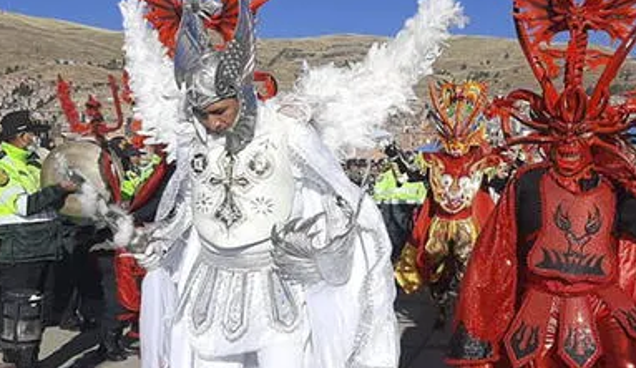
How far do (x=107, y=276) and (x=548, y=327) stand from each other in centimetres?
950

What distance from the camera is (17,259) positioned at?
7.15 metres

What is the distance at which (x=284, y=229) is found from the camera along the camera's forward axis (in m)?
3.50

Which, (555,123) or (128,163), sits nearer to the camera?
(555,123)

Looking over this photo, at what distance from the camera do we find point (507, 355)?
4844mm

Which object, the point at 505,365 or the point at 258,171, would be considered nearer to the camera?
the point at 258,171

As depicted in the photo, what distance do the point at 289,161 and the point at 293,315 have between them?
66cm

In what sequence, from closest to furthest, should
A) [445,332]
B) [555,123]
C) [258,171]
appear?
[258,171], [555,123], [445,332]

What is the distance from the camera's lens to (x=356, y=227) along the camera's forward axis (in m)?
3.74

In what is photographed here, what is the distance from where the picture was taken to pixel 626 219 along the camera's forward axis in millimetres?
4577

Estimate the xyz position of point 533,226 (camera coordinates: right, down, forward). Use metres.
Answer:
(1.18, 0.23, 4.73)

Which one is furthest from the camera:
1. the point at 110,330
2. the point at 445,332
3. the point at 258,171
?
the point at 445,332

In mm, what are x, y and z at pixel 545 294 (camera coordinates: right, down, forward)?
(1224, 593, 4649)

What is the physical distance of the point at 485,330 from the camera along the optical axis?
487 cm

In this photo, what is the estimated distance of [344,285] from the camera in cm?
378

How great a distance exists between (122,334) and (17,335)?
216cm

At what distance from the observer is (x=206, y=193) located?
12.2 ft

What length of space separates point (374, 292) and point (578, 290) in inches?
52.2

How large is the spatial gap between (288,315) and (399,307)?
23.3 feet

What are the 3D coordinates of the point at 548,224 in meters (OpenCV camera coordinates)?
(1.23, 0.22, 4.63)

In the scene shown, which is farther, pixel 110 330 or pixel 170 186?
pixel 110 330

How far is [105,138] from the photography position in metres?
7.12

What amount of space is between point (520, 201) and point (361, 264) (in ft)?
4.53
